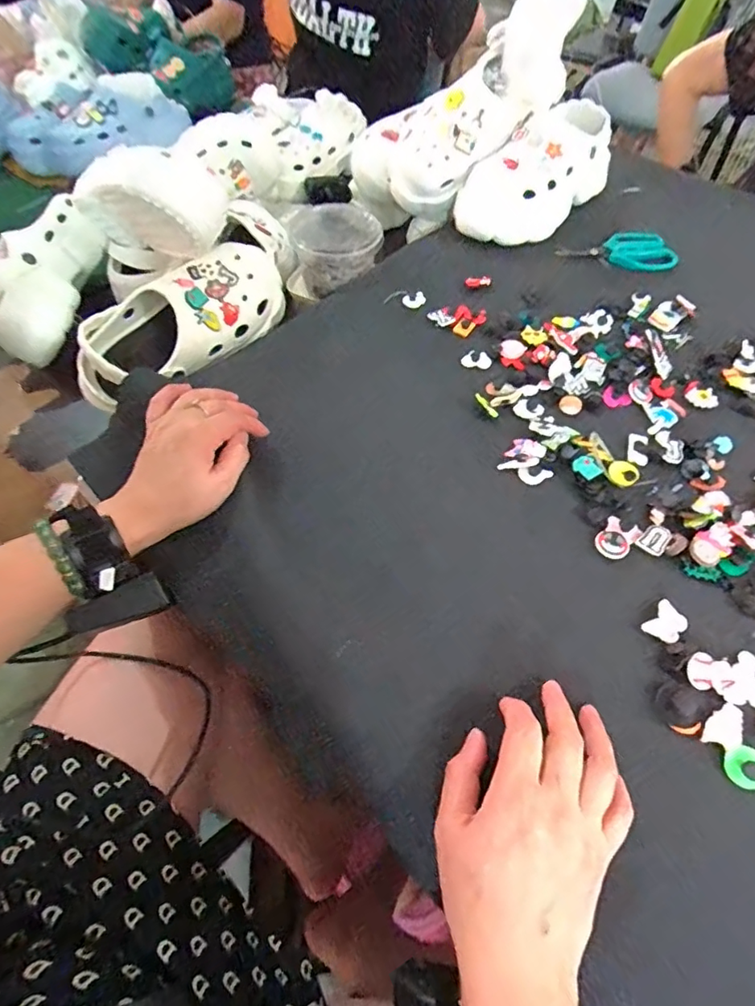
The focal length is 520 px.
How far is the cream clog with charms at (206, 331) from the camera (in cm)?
61.2
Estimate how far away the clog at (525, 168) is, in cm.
70.0
